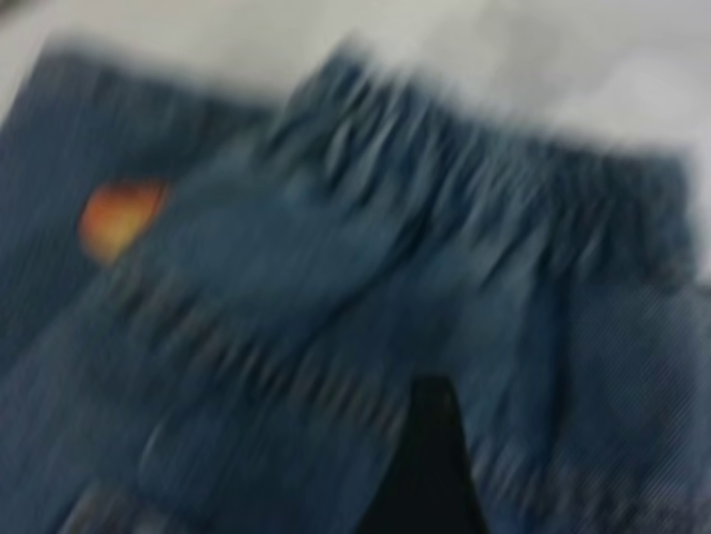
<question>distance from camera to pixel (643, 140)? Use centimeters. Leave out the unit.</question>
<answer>29.0</answer>
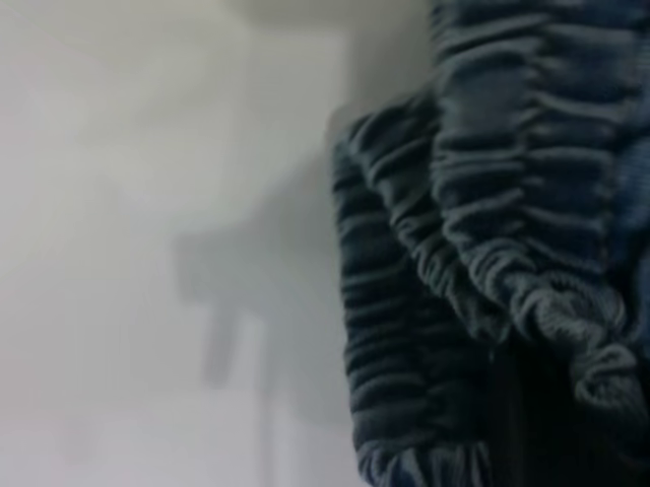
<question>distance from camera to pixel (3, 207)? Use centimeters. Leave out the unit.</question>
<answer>18.4</answer>
